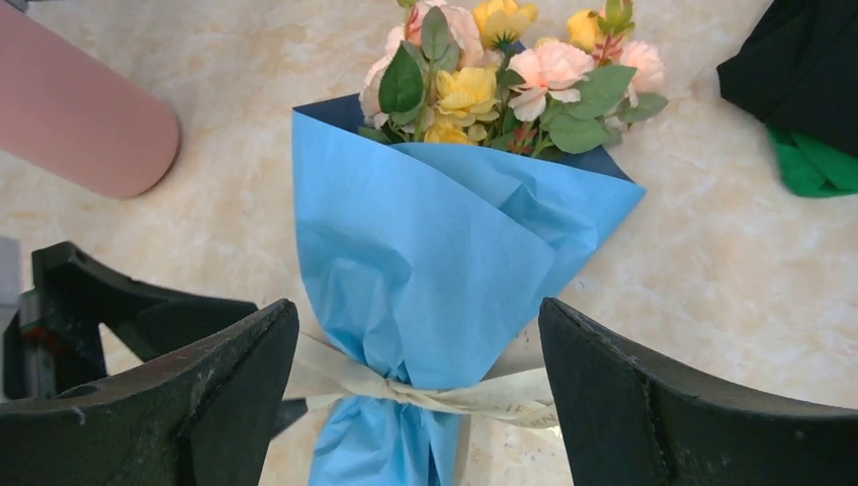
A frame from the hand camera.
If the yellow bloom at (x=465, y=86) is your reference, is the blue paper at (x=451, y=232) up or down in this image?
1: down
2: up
1

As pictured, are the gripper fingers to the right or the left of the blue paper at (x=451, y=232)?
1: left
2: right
1

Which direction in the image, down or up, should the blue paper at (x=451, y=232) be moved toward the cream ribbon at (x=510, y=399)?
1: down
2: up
1

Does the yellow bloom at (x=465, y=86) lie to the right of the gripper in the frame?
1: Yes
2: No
1

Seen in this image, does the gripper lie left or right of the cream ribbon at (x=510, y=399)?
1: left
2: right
1

